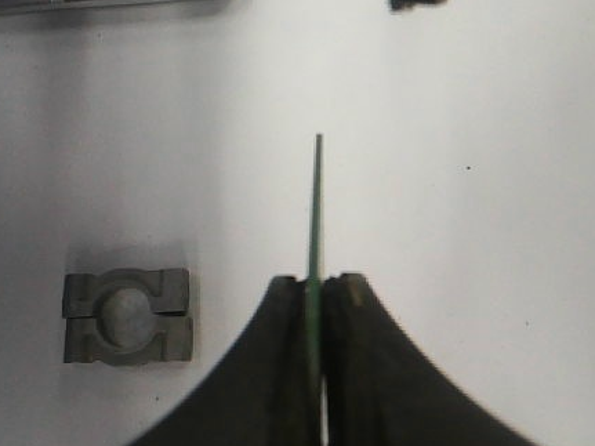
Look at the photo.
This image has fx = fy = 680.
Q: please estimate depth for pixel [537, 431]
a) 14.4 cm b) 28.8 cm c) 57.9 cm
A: b)
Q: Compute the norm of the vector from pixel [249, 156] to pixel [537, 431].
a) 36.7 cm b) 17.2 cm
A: b)
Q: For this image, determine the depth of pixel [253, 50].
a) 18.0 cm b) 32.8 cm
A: b)
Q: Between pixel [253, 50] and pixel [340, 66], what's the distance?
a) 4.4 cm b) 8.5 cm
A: a)
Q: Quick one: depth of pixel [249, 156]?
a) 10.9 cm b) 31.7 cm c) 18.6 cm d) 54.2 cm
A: b)
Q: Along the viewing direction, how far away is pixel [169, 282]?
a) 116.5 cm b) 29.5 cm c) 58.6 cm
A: b)
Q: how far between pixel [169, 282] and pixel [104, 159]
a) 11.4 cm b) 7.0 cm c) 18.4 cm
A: b)
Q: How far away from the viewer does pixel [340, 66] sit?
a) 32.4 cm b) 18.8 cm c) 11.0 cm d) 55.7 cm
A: a)
